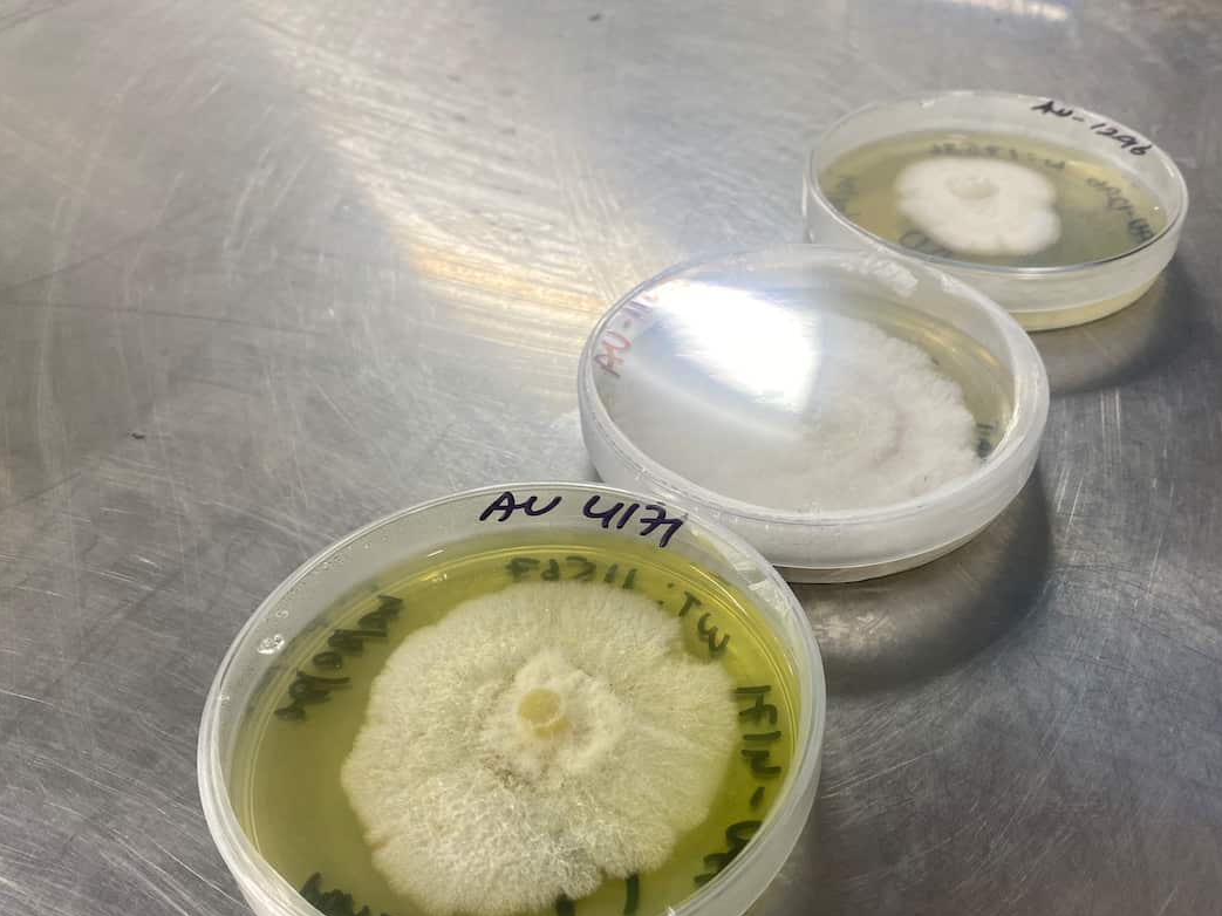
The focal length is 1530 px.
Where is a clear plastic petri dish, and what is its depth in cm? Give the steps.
Pixel: (513, 749)
Edges: (207, 825), (819, 668)
Size in pixels = √((819 − 207)² + (825 − 668)²) = 632 px
Physical size ≈ 9.2 cm
Depth = focal length × physical size / size in pixels = 1530 × 9.2 / 632 = 22.3 cm
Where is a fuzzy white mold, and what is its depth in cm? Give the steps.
Pixel: (538, 749)
Edges: (363, 824), (723, 670)
Size in pixels = √((723 − 363)² + (824 − 670)²) = 392 px
Physical size ≈ 5.7 cm
Depth = focal length × physical size / size in pixels = 1530 × 5.7 / 392 = 22.2 cm
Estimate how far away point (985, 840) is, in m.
0.224
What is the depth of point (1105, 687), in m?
0.245
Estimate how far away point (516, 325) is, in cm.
31.2
